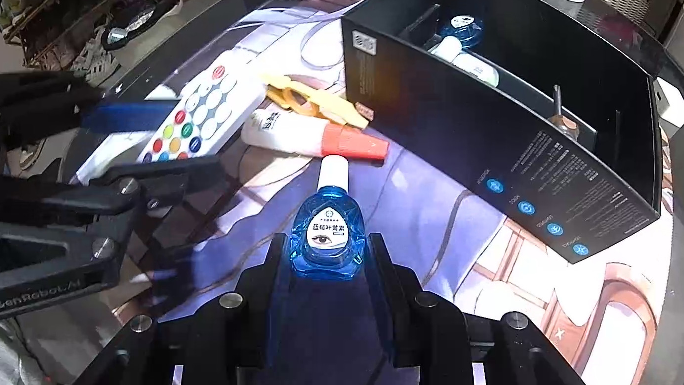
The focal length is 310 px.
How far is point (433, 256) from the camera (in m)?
0.145
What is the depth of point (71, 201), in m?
0.071
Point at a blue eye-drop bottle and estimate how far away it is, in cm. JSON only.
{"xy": [327, 235], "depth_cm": 11.3}
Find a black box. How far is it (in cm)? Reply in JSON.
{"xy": [586, 192], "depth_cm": 9.5}
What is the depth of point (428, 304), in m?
0.073
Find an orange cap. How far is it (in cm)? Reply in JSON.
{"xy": [343, 141], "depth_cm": 16.3}
